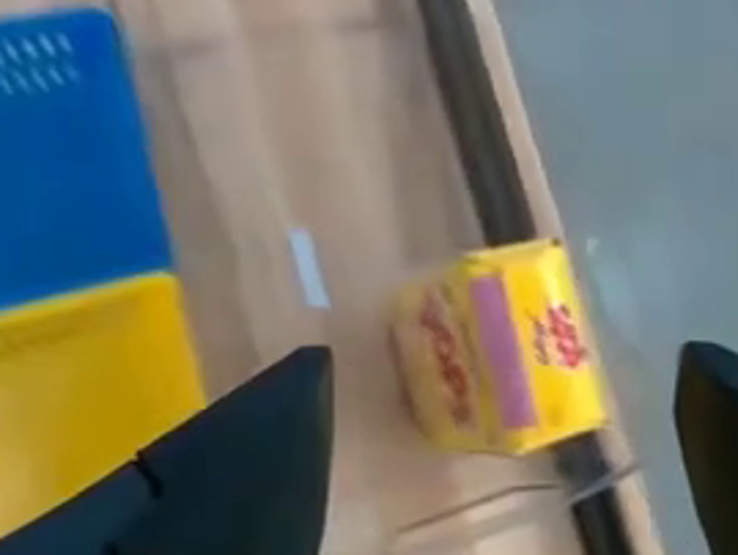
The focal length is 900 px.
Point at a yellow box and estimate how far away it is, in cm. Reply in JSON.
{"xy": [497, 366], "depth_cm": 31.2}
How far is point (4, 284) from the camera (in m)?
0.385
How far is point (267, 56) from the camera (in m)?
0.447
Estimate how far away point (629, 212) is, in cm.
147.6
